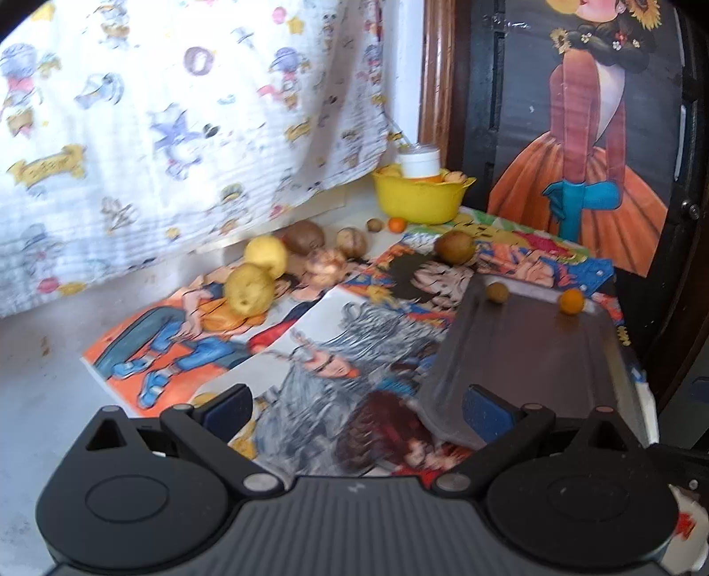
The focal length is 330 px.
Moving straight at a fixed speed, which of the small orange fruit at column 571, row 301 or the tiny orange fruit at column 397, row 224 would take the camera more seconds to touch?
The tiny orange fruit
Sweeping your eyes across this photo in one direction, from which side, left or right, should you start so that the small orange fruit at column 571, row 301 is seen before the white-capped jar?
Right
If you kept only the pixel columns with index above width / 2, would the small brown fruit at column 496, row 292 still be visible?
Yes
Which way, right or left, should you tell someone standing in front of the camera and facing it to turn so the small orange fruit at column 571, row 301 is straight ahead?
Left
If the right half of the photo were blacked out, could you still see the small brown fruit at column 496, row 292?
No
